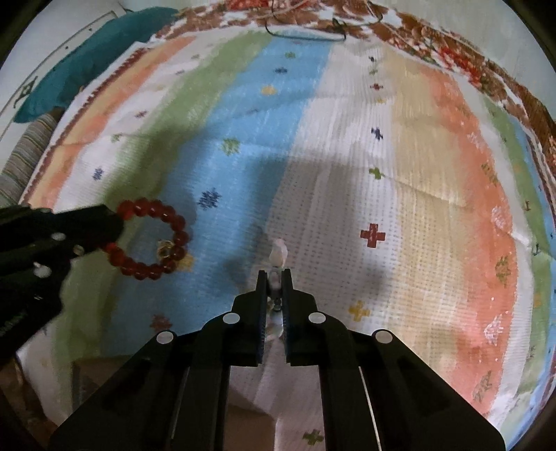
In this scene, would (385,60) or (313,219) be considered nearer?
(313,219)

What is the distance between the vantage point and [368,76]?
246mm

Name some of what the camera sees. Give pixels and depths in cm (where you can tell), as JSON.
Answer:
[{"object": "cardboard-coloured box", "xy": [250, 419]}, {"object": "striped cloth", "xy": [382, 173], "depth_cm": 17.6}, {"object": "clear bead bracelet", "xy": [277, 258]}]

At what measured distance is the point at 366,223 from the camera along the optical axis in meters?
0.161

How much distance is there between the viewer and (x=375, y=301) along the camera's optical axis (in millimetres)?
139

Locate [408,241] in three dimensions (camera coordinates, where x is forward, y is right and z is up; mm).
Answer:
(153, 109, -12)

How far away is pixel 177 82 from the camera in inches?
10.48

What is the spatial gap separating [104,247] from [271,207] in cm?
12.6

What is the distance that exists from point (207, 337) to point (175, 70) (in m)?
0.433

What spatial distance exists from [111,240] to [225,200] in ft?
0.336

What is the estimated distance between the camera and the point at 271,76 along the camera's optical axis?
9.86 inches

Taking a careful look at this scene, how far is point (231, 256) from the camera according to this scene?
0.161 metres

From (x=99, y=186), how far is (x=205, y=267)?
0.189 m

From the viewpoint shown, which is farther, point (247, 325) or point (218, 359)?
point (247, 325)

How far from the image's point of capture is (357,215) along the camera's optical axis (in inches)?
6.46

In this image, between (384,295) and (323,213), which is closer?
(384,295)

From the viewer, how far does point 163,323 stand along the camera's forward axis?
143 mm

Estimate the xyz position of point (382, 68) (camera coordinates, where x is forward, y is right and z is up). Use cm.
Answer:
(25.6, 17.8, 27.0)
